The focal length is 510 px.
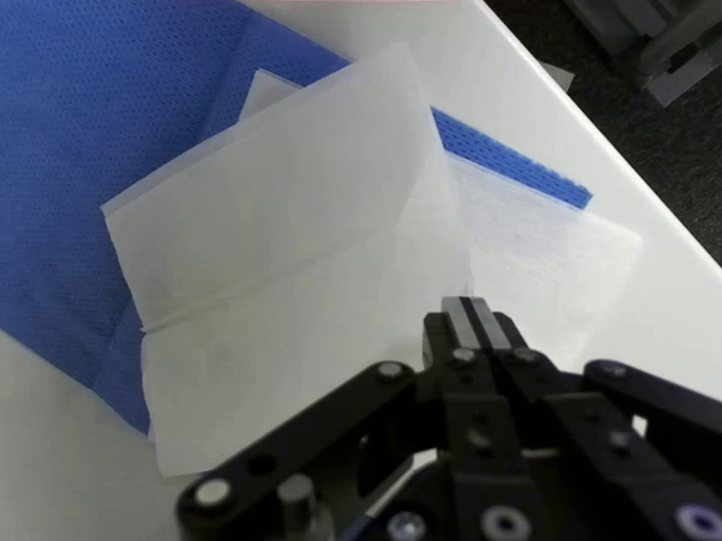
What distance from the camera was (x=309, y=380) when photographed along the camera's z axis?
10.72 inches

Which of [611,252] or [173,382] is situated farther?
[173,382]

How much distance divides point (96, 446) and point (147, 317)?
10.9cm

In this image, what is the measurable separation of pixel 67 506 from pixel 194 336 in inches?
6.81

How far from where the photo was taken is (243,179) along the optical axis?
0.263 metres

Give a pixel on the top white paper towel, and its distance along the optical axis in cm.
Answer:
(288, 264), 27.0 cm

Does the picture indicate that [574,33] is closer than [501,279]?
No

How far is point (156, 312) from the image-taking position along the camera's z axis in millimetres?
297

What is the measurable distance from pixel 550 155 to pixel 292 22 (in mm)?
142

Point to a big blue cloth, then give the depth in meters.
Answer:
(40,158), 0.304 meters

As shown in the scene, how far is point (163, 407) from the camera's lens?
307 mm

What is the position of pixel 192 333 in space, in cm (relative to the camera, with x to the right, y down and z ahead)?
(-9.7, 3.6, 29.6)

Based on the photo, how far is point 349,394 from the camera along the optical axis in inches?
4.32

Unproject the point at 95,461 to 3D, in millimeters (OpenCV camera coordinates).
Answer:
(-175, 126, 341)

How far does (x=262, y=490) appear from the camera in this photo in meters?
0.084

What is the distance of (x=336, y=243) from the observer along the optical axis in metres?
0.262

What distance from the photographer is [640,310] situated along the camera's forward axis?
0.237 metres

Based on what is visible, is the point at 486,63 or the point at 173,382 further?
the point at 173,382

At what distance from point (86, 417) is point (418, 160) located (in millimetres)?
270
